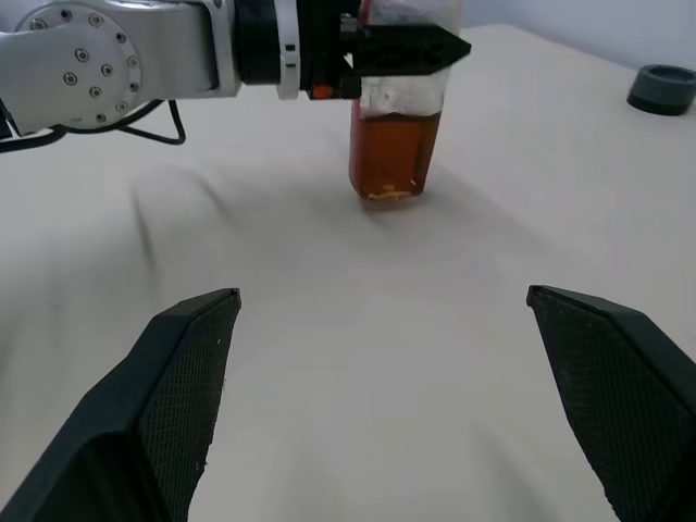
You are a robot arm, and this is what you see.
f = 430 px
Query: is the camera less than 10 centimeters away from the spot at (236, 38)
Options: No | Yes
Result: No
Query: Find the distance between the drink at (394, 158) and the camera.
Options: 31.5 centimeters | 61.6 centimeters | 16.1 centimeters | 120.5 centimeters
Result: 31.5 centimeters
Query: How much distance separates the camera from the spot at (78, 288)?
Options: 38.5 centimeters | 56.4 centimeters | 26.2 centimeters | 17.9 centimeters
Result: 26.2 centimeters
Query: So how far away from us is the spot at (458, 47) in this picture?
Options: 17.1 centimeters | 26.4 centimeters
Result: 26.4 centimeters
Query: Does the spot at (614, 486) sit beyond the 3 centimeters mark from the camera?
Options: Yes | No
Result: Yes
